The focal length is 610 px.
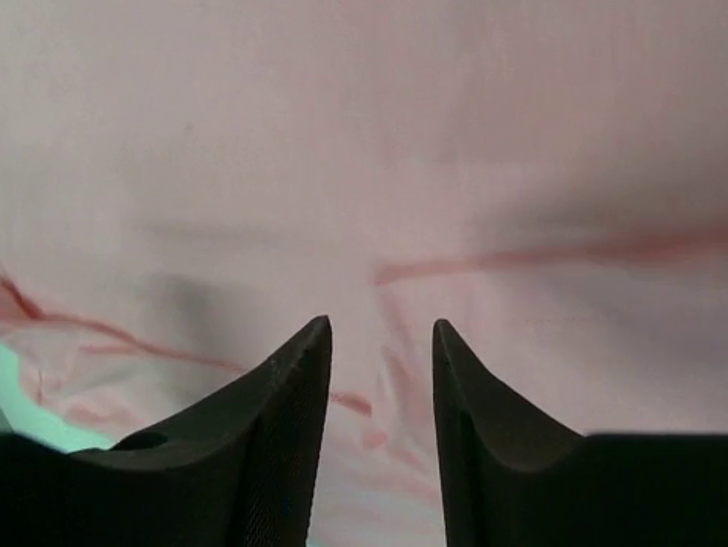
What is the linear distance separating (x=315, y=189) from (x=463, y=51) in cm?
7.6

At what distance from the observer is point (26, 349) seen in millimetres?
501

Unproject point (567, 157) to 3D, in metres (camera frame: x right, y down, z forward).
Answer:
(0.050, -0.029, 0.145)

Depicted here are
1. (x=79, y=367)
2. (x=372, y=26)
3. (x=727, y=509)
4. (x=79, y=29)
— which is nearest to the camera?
(x=727, y=509)

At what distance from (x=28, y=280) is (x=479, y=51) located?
38.3 centimetres

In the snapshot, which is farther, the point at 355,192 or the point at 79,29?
the point at 79,29

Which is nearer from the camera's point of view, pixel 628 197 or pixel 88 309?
pixel 628 197

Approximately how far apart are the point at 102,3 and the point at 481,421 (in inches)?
8.77

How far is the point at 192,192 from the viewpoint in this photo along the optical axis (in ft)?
0.825

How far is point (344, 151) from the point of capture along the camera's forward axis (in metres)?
0.189

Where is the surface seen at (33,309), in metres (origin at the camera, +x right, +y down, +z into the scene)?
(-0.237, 0.026, 0.448)

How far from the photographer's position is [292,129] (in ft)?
0.653

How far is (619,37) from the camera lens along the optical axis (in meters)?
0.124

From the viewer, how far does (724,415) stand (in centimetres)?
15.2

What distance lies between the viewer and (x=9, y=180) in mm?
363

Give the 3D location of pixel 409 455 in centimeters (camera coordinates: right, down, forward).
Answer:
(1.9, 7.4, 24.7)

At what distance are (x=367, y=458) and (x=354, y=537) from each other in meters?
0.069

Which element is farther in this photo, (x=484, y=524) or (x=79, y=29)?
(x=79, y=29)

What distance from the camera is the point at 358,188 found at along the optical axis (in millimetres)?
193

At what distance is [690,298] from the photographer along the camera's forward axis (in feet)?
0.470

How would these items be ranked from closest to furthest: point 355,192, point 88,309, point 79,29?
point 355,192 < point 79,29 < point 88,309

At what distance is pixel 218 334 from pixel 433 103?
177 mm
